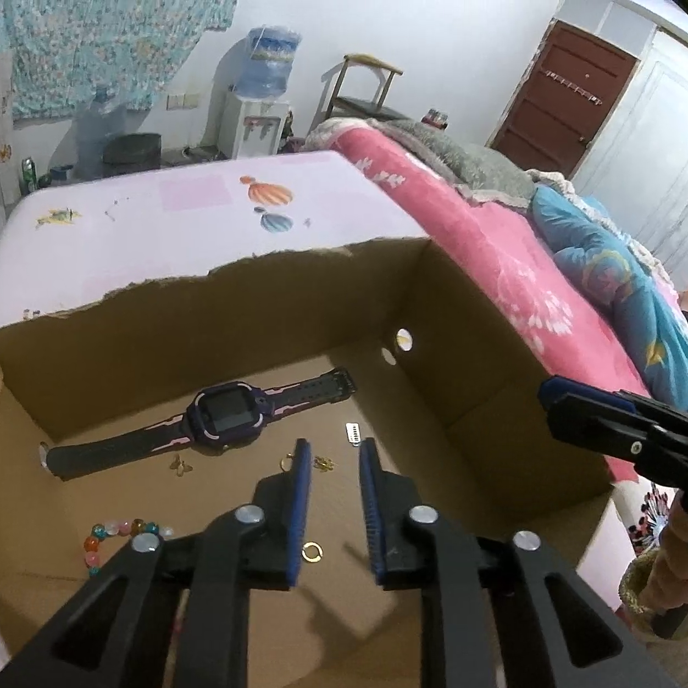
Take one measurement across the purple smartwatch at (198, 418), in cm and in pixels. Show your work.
Actual size ≈ 3.8 cm
Endpoints: (193, 399), (209, 454)
Size in pixels = sqrt((209 - 193)^2 + (454 - 399)^2) = 57 px
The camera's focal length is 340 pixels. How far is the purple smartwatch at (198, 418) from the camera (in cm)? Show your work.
Distance from the camera = focal length * actual size / size in pixels = 340 * 3.8 / 57 = 22.7 cm
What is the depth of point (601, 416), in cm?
9.7
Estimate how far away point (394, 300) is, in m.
0.27
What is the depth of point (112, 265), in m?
0.27
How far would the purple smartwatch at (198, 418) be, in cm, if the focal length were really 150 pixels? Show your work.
Distance from the camera = focal length * actual size / size in pixels = 150 * 3.8 / 57 = 10.0 cm
